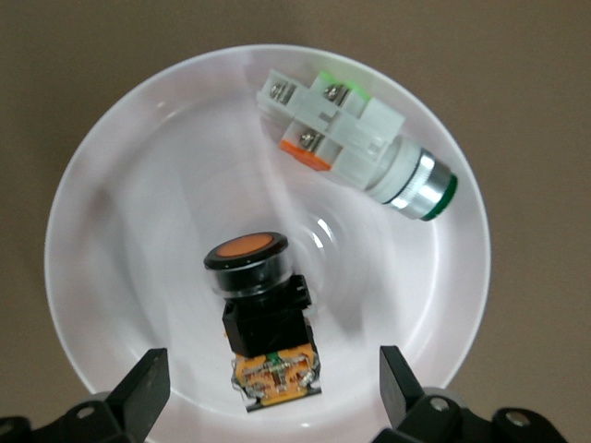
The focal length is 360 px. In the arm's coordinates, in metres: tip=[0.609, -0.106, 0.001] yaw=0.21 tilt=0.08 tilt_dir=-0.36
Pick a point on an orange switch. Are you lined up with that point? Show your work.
Orange switch: at (260, 317)
Going straight down, the gripper lands at: (274, 352)
Gap right in the image ≈ -0.005 m
Gap up in the image ≈ 0.028 m
Image right, in the arm's axes = (cos(yaw), sin(yaw)) = (cos(0.21), sin(0.21)) = (0.978, 0.208)
Image up, in the arm's axes = (-sin(yaw), cos(yaw)) = (-0.208, 0.978)
Move = gap right × image right + gap up × image up = -0.005 × (0.978, 0.208) + 0.028 × (-0.208, 0.978) = (-0.011, 0.026) m
Target = tip + move = (0.609, -0.106) + (-0.011, 0.026) = (0.598, -0.080) m
Length of the move = √((-0.011)² + 0.026²) = 0.028 m
Lined up (within 0.02 m)? 0.028 ≥ 0.02, so no
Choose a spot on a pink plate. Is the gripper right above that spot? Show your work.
Pink plate: at (102, 222)
Going straight down, the gripper lands at: (274, 352)
Gap right in the image ≈ -0.072 m
Gap up in the image ≈ 0.062 m
Image right, in the arm's axes = (cos(yaw), sin(yaw)) = (cos(0.21), sin(0.21)) = (0.978, 0.208)
Image up, in the arm's axes = (-sin(yaw), cos(yaw)) = (-0.208, 0.978)
Move = gap right × image right + gap up × image up = -0.072 × (0.978, 0.208) + 0.062 × (-0.208, 0.978) = (-0.083, 0.046) m
Target = tip + move = (0.609, -0.106) + (-0.083, 0.046) = (0.526, -0.060) m
Length of the move = √((-0.083)² + 0.046²) = 0.095 m
Lined up (within 0.02 m)? 0.095 ≥ 0.02, so no
